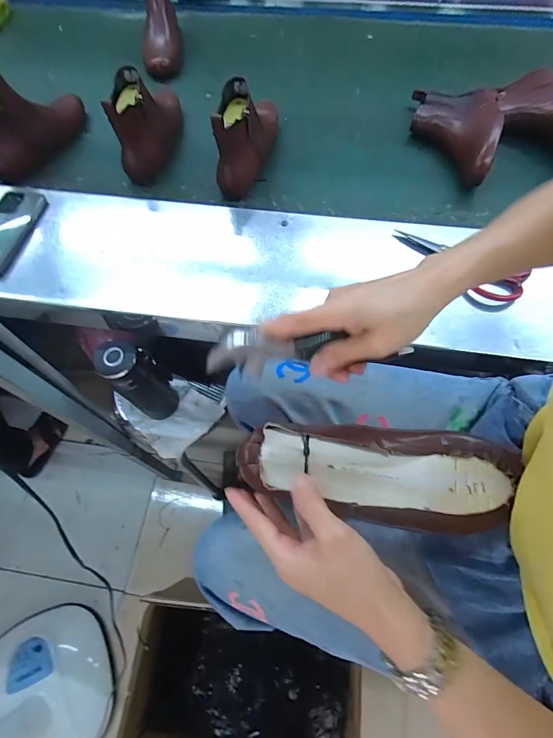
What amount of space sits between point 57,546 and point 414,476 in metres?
1.165

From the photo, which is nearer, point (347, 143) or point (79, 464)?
point (347, 143)

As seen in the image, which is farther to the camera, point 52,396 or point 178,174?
point 178,174

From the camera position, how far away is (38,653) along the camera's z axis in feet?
3.062

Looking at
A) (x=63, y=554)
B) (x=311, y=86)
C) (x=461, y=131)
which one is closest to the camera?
(x=461, y=131)

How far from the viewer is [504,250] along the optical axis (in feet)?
0.919

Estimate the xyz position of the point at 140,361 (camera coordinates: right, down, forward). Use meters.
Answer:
(-0.231, -0.013, 0.617)

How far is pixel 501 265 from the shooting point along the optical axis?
0.288 meters

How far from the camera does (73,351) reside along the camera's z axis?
4.007ft

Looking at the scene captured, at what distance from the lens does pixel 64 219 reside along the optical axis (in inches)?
24.14

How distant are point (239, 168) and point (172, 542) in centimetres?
102.2

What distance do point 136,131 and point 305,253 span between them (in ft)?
1.195

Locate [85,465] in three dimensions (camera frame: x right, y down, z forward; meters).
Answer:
(-0.622, 0.312, 1.178)

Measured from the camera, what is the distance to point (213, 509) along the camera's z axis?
115.3 centimetres

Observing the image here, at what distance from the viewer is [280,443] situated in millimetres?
325

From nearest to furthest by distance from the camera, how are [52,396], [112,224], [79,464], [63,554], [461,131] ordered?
1. [52,396]
2. [112,224]
3. [461,131]
4. [63,554]
5. [79,464]

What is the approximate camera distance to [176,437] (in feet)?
2.448

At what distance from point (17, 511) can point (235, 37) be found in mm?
1490

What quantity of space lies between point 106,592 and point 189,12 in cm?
156.6

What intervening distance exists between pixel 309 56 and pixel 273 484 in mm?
1082

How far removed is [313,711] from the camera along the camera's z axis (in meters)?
0.792

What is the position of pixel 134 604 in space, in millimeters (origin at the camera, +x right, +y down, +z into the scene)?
(-403, 669, 1028)

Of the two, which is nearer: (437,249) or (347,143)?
(437,249)
